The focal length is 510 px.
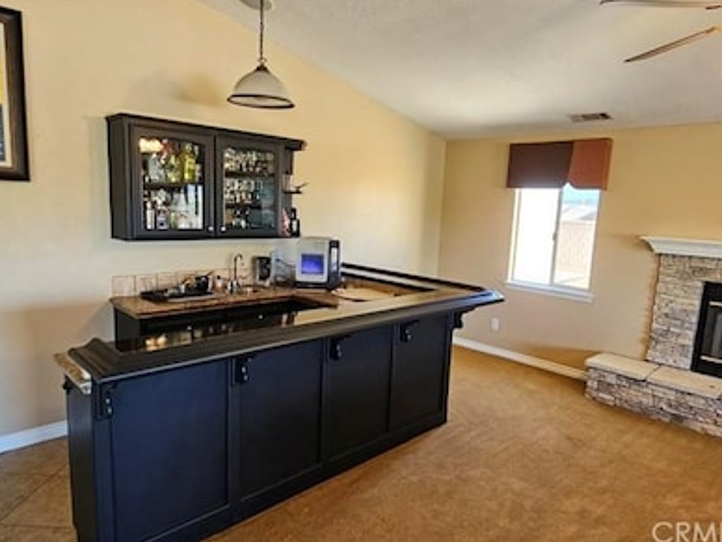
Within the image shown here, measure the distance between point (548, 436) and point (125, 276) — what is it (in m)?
3.00

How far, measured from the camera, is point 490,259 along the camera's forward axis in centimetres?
531

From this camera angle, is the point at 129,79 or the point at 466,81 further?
the point at 466,81

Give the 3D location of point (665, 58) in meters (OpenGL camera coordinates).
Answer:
(1.85, 1.29, -3.06)

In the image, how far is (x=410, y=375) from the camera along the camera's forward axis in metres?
3.14

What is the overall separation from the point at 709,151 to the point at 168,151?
3916mm

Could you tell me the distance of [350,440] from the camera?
9.36ft

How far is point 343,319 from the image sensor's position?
2506 millimetres

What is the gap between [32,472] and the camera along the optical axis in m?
2.82

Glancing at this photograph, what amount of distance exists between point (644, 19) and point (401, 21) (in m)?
1.37

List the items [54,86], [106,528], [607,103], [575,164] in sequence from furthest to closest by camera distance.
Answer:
[575,164], [607,103], [54,86], [106,528]

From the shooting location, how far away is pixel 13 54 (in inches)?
110

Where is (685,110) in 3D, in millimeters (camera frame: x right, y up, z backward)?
(2394, 1178, -3702)

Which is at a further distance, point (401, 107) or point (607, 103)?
point (401, 107)

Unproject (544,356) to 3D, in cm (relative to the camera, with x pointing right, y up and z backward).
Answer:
(178, -83, -491)

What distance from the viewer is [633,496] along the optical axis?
2.73m

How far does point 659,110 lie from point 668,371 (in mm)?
2000

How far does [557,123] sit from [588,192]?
0.69 meters

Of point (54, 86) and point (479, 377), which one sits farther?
point (479, 377)

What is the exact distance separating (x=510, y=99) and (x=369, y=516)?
10.6ft

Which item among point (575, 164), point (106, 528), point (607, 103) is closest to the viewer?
point (106, 528)

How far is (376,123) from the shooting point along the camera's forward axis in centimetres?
478

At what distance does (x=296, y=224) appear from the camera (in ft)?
13.4
